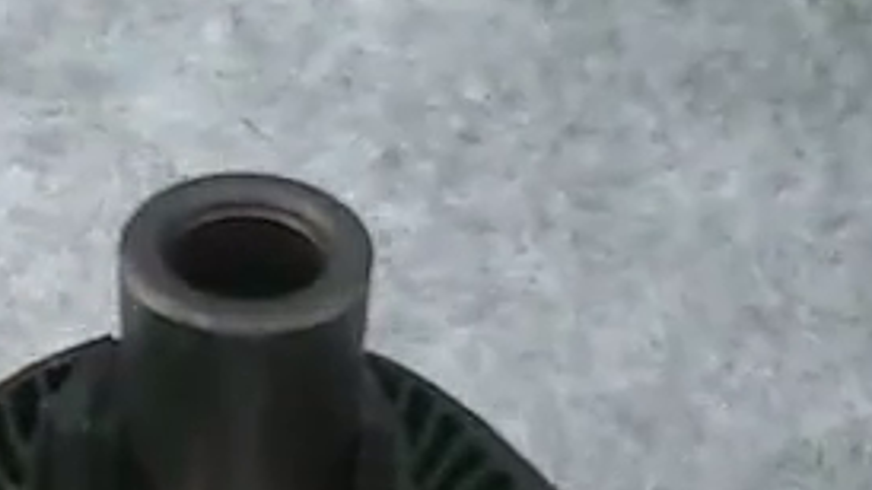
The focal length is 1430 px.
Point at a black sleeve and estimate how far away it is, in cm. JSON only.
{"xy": [243, 408], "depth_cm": 11.1}
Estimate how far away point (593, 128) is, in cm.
21.3
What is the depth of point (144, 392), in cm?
11.4
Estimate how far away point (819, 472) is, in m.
0.211
